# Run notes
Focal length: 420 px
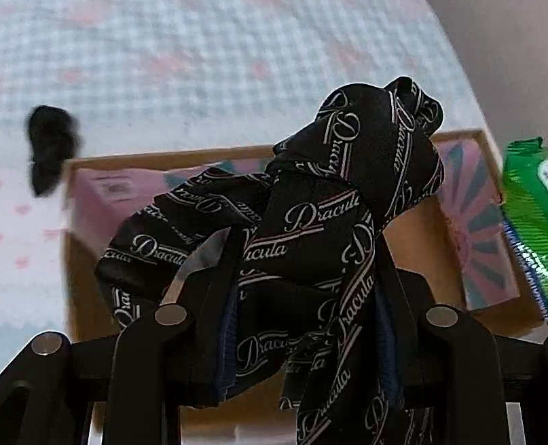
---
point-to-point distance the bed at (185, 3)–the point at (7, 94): 20.5 centimeters.
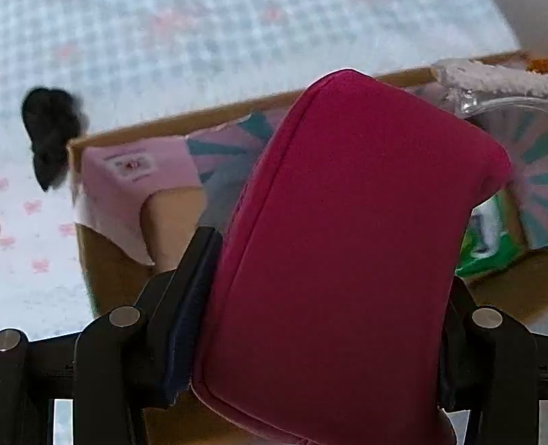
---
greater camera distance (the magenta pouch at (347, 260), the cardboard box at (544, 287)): The cardboard box.
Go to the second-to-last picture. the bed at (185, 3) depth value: 37.7 centimeters.
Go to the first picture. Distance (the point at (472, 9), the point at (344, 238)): 69.8 centimeters.
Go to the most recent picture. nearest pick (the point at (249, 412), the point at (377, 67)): The point at (249, 412).
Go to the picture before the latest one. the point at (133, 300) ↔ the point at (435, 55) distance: 42.5 centimeters.
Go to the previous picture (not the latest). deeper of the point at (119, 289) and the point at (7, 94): The point at (7, 94).
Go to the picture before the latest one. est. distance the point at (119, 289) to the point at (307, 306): 5.9 centimeters.
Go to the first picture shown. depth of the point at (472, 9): 59.5 centimeters.
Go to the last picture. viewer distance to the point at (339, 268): 8.9 centimeters.
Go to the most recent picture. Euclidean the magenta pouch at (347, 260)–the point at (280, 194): 2.1 centimeters.
